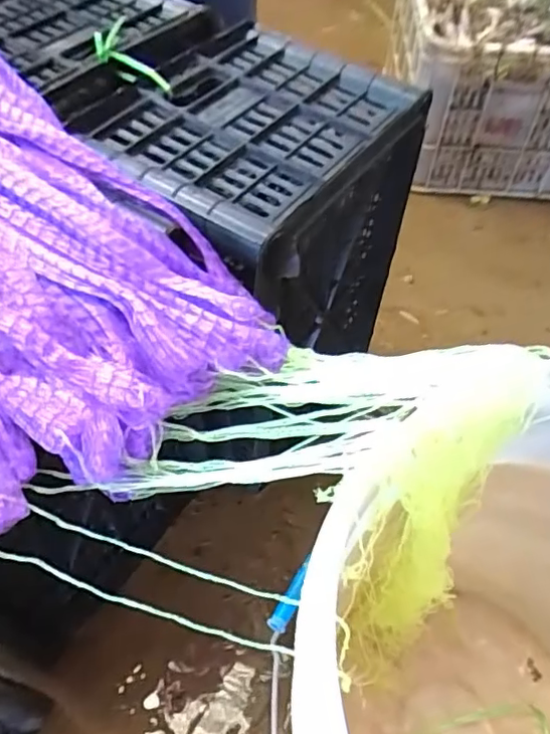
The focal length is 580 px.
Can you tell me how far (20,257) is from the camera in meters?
0.376

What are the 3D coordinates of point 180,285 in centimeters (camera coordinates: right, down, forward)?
(-6.1, -5.3, 38.2)

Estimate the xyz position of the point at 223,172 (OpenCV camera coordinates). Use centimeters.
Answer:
(-4.1, -15.7, 47.9)

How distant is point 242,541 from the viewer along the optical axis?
760 mm

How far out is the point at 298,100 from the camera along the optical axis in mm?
544

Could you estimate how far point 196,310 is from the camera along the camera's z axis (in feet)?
1.226

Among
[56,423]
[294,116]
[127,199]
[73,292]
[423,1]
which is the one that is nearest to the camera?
[56,423]

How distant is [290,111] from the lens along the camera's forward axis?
543 mm

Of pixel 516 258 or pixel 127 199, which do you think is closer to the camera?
pixel 127 199

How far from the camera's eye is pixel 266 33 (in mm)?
600

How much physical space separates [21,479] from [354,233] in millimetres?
441

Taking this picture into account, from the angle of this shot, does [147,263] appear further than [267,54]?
No

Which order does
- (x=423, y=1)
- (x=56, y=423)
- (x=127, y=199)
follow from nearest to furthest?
(x=56, y=423), (x=127, y=199), (x=423, y=1)

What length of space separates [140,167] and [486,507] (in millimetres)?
387

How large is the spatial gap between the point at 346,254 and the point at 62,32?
0.374 metres

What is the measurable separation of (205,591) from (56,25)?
650mm

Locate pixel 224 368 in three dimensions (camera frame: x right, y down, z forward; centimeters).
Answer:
(-3.1, 0.1, 36.2)

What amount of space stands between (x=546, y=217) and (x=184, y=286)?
964mm

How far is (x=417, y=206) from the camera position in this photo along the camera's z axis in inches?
46.27

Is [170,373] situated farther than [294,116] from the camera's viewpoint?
No

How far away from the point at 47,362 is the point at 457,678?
46.2 cm

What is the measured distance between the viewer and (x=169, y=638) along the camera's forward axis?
664mm

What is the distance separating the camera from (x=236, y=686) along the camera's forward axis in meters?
0.631
